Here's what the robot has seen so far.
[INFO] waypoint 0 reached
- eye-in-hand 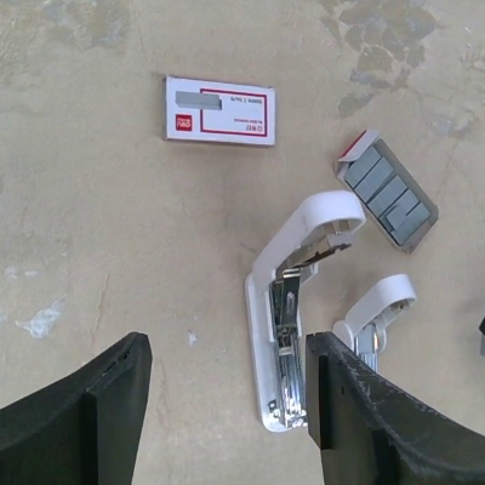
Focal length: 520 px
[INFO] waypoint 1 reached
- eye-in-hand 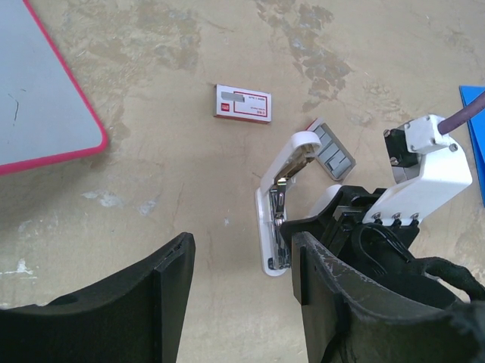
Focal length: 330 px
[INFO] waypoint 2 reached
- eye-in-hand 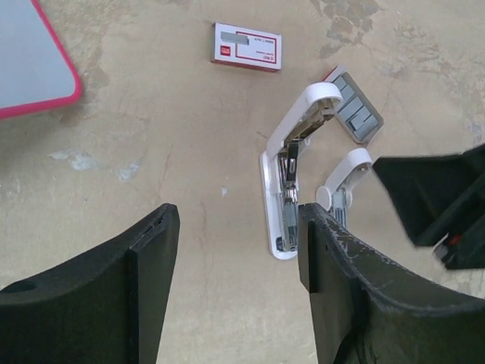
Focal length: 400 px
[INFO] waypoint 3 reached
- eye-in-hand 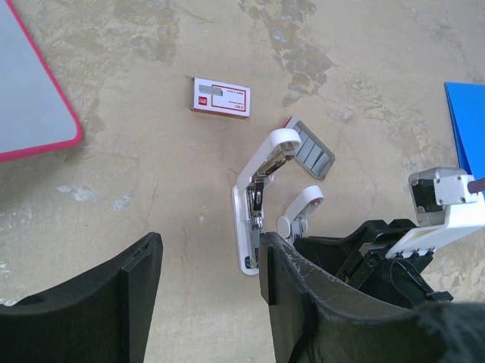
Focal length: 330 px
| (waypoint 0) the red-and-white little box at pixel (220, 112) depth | 0.32 m |
